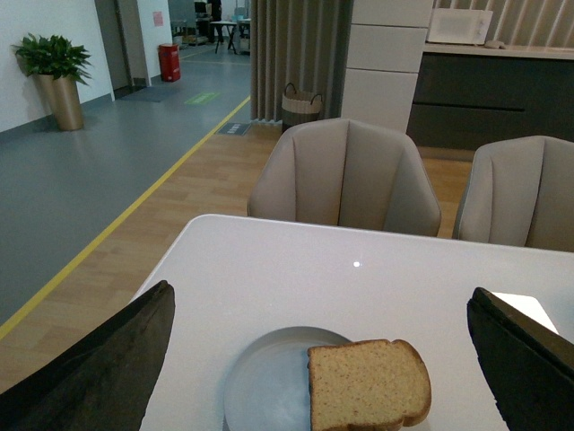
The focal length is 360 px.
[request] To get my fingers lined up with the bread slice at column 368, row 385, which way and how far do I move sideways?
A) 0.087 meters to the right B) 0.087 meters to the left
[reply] A)
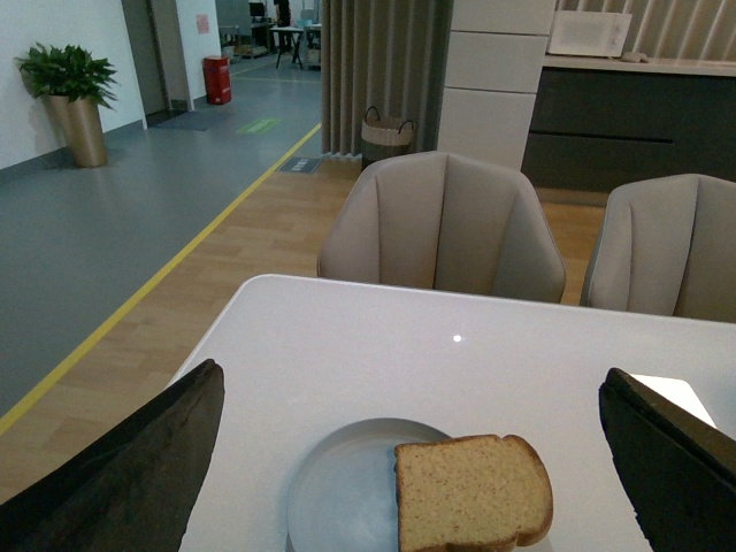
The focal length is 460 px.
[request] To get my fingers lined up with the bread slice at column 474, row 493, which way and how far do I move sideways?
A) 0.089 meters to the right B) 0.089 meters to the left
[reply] A)
